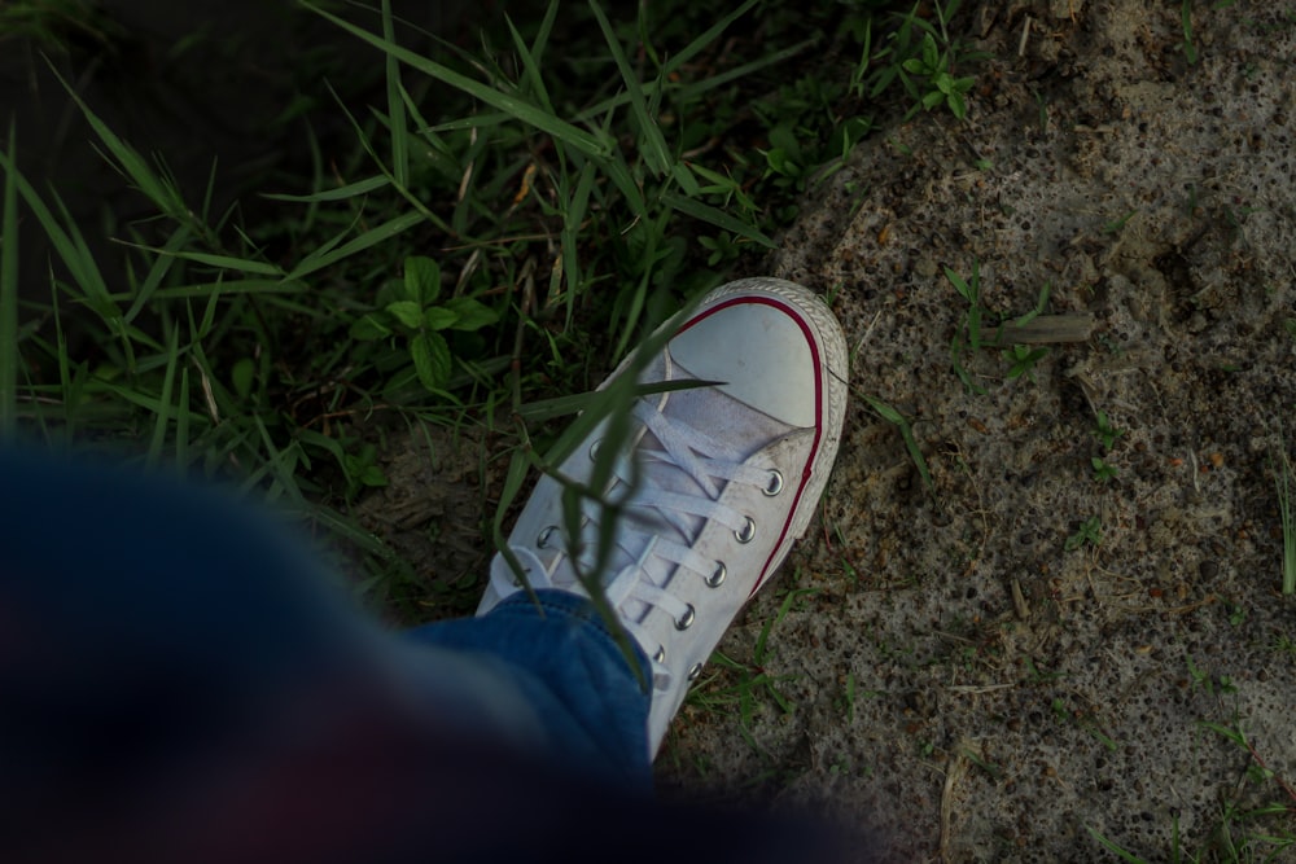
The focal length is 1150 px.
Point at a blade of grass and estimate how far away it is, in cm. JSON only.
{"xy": [130, 161], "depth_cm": 49.8}
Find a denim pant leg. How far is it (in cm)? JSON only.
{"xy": [563, 679], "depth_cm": 45.1}
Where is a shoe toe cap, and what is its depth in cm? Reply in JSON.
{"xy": [756, 356], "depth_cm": 53.5}
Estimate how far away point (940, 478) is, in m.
0.523
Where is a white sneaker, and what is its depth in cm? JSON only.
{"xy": [703, 481], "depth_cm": 53.9}
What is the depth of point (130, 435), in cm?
55.6
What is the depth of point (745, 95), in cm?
58.1
